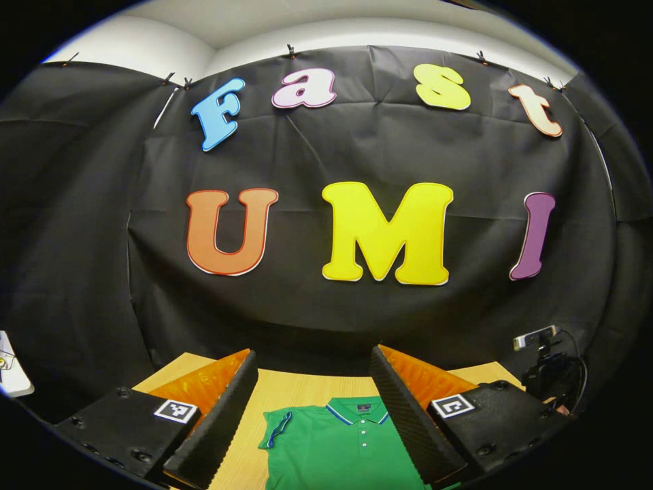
(1) Distance of point (326, 241) from the lens? Tell me briefly.
Solution: 52.2 cm or so.
(2) Less than 25 cm between the lens and point (414, 310)? Reply YES or NO.
Solution: NO.
(3) please estimate depth for point (390, 168)
Tell me briefly.
Solution: Approximately 48.9 cm.
(4) Measure point (430, 338) to point (390, 168), straight line. Tell me briefly.
Solution: 52.6 cm
(5) In this picture, how far from the camera is point (281, 175)? Tell me briefly.
Solution: Roughly 53.5 cm.
(6) Point (430, 338) — depth? Answer in a sentence.
Solution: It's roughly 50.7 cm from the lens.
(7) What's the length of the vector from point (422, 184) to point (281, 175)? Tell me briefly.
Solution: Looks like 35.6 cm.
